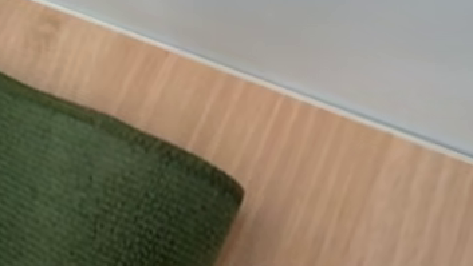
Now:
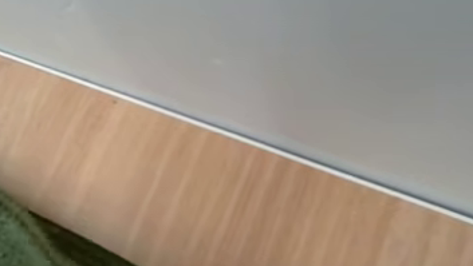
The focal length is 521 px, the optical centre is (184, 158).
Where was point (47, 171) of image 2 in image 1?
[112, 107]
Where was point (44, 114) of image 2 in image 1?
[108, 61]
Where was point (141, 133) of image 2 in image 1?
[190, 79]
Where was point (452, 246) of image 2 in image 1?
[432, 169]
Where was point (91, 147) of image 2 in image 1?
[149, 89]
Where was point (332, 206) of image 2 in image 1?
[344, 139]
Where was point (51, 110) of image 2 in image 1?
[114, 58]
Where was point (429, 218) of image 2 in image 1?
[416, 149]
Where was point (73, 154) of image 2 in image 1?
[133, 94]
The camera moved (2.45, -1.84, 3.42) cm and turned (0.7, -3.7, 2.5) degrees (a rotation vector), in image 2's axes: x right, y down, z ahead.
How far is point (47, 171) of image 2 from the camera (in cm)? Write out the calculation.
In image 1: (112, 107)
Lens distortion: small
Without the rotation = (112, 107) rotated by (-0.7, 3.7, -2.5) degrees = (144, 116)
Disparity in x = 144 - 47 = 97 px
Pixels from centre = 144 - 184 = -40 px
Depth = (focal length · move right - pixels from centre · move ahead) / disparity = (521 · 2.45 - (-40) · 3.42) / 97 = (1276.45 - (-136.8)) / 97 = 1413.25 / 97 = 14.6 cm
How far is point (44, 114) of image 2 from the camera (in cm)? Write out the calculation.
In image 1: (108, 61)
Lens distortion: small
Without the rotation = (108, 61) rotated by (-0.7, 3.7, -2.5) degrees = (138, 71)
Disparity in x = 138 - 44 = 94 px
Pixels from centre = 138 - 184 = -46 px
Depth = (focal length · move right - pixels from centre · move ahead) / disparity = (521 · 2.45 - (-46) · 3.42) / 94 = (1276.45 - (-157.32)) / 94 = 1433.77 / 94 = 15.3 cm
